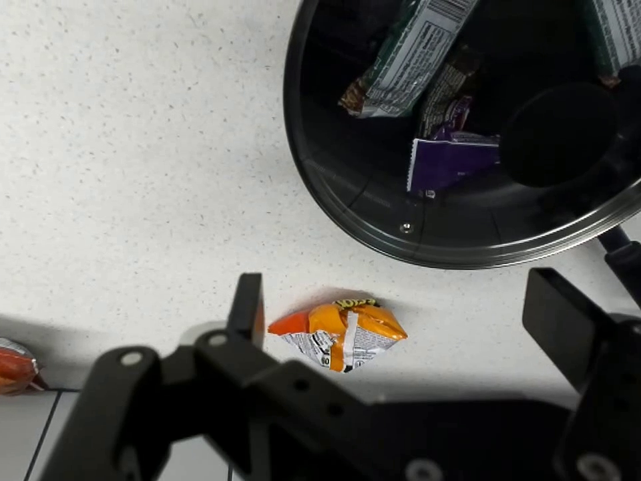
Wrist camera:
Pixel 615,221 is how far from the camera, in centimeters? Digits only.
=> 37.0
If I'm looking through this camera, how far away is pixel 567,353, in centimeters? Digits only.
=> 13.7
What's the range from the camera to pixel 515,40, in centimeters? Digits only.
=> 32.7
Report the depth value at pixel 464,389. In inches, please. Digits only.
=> 24.0
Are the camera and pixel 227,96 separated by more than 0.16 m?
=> Yes
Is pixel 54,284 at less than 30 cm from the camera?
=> No
